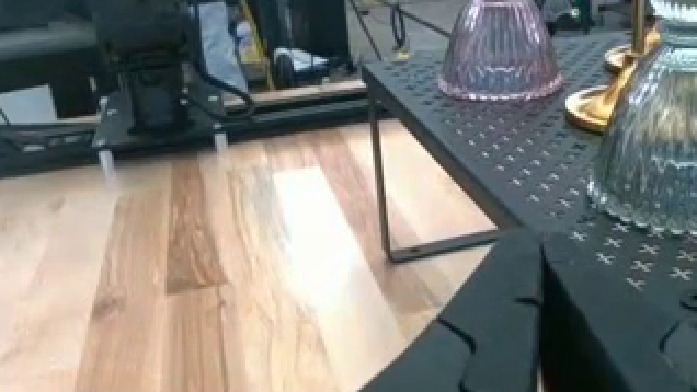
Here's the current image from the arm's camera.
estimated depth of the surface at (573, 79) - 37 centimeters.
the surface at (568, 163)/the surface at (108, 353) closer to camera - The surface at (568, 163).
the surface at (564, 333) camera depth - 8 centimeters.
viewer distance to the surface at (573, 215) - 23 centimeters.
the surface at (404, 171) z distance from camera - 63 centimeters.
